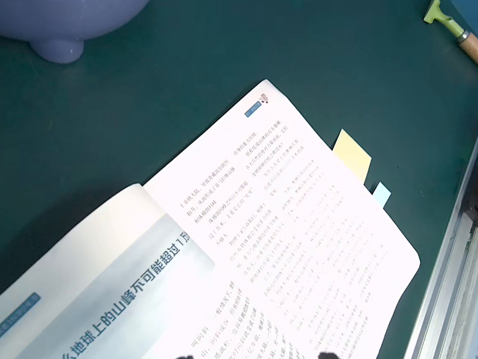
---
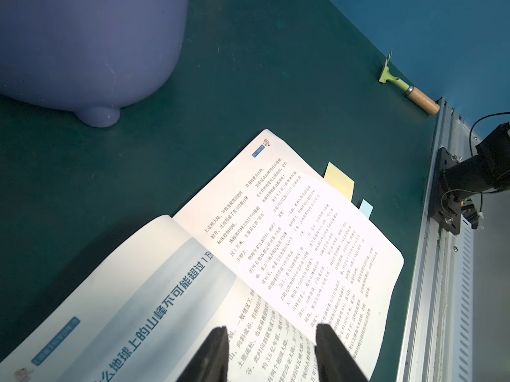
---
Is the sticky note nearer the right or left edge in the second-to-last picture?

Right

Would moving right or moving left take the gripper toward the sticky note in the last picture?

Right

